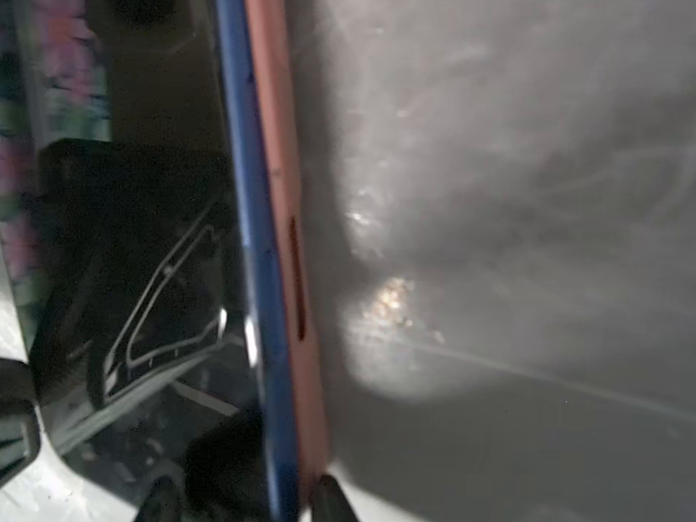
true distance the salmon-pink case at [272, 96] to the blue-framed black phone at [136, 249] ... 3.9 centimeters
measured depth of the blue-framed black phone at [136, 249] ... 8.9 centimeters
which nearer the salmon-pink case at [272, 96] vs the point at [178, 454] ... the salmon-pink case at [272, 96]
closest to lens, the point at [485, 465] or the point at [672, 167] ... the point at [672, 167]
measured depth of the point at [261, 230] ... 7.7 centimeters
